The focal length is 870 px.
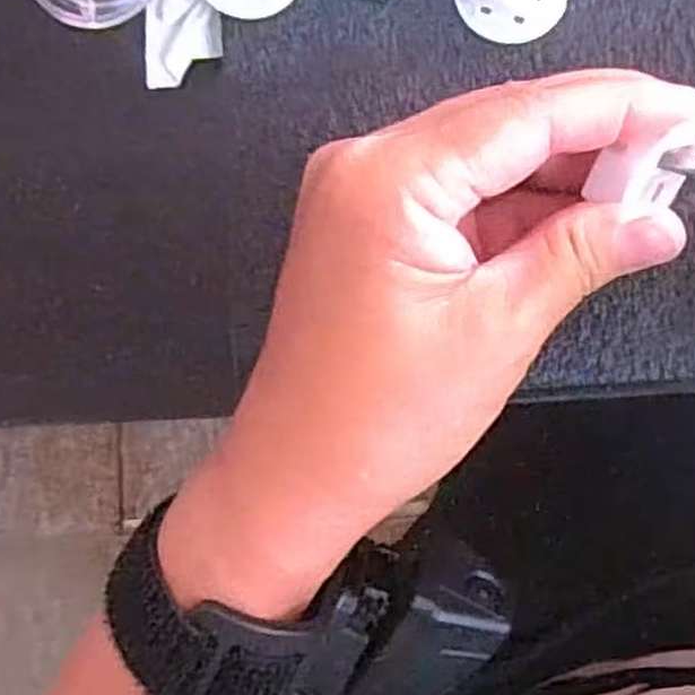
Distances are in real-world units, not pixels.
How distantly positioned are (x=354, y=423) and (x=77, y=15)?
0.487 ft

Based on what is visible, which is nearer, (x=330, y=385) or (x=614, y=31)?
(x=330, y=385)

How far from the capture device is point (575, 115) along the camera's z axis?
0.188 metres

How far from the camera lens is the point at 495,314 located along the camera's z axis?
0.629ft

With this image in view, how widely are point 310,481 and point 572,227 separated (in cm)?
8.4

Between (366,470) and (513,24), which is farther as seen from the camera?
(513,24)

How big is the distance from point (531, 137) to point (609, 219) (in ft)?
0.096

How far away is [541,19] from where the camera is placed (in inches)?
9.68

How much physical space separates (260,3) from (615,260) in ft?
0.434

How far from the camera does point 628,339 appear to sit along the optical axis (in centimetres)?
23.4

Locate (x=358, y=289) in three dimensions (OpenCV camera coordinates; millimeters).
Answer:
(3, -13, 191)

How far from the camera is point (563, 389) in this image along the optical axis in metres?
0.236

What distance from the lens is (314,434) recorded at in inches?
7.70

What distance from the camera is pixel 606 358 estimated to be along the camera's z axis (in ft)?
0.771

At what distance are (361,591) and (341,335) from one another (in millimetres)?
74

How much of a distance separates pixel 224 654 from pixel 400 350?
0.265 ft

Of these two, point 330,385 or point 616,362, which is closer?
point 330,385

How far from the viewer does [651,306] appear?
0.234 meters

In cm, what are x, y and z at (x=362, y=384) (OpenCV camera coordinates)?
(0.3, 0.8, 19.2)

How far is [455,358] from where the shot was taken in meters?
0.190

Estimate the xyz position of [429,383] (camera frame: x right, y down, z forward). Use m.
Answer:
(0.018, 0.008, 0.190)
